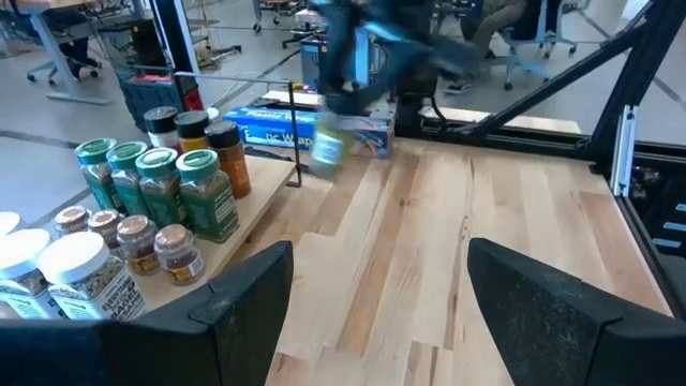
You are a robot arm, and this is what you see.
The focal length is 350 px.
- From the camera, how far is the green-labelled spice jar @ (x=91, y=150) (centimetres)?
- ~40.3 centimeters
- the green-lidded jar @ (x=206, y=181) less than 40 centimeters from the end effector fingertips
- yes
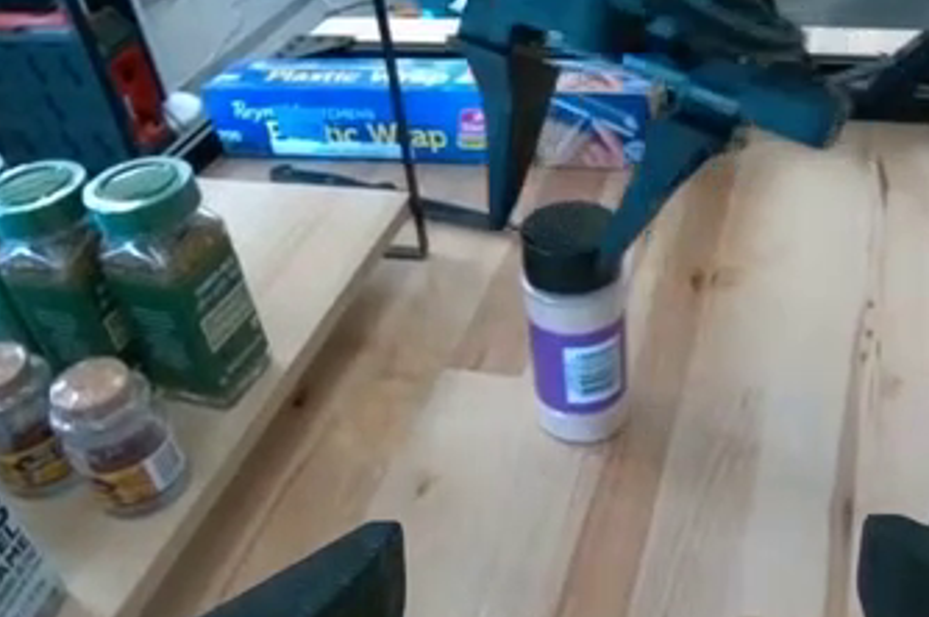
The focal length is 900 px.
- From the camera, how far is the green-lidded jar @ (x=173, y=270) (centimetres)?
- ~37.1 centimeters
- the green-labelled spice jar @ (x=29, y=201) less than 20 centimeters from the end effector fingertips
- no
